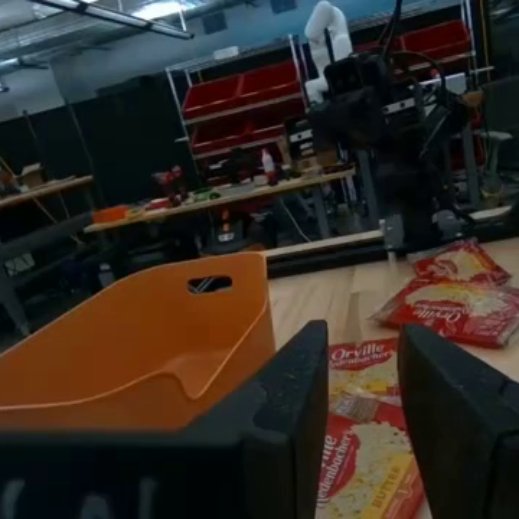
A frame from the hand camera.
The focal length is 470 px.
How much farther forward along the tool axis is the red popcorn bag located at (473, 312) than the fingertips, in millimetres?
364
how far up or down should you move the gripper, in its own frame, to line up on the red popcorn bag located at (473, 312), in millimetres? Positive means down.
166
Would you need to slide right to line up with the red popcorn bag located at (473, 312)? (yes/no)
Yes.
